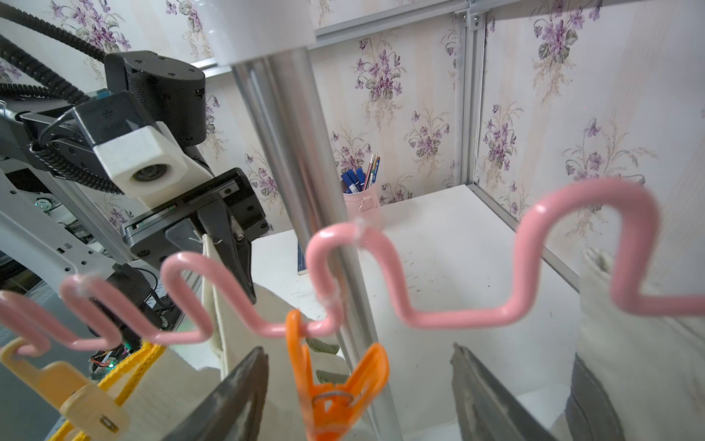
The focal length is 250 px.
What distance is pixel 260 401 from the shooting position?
9.0 centimetres

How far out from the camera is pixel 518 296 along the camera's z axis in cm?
6.0

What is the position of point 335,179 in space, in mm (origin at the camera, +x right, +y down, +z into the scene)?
(-7, -13, 87)

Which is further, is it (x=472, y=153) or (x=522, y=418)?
(x=472, y=153)

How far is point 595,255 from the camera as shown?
0.442 ft

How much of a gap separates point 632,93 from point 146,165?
20.16 inches

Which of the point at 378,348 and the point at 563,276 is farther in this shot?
the point at 563,276

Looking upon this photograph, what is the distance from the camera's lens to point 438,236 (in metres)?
0.541

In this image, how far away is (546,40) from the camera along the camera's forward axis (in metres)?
0.408

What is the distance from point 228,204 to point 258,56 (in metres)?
0.197

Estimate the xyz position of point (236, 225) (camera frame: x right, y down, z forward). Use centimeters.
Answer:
(-10.8, 0.5, 22.4)

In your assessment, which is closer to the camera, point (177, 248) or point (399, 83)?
point (177, 248)

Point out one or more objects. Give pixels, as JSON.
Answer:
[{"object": "pink hanger", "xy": [458, 319]}, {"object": "orange clip", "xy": [335, 390]}]

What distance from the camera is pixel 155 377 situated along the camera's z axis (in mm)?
164

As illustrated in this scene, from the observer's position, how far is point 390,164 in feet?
2.313

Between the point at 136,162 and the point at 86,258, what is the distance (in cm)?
42.5

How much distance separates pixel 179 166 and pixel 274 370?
0.134 metres

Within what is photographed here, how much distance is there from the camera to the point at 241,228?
0.773ft
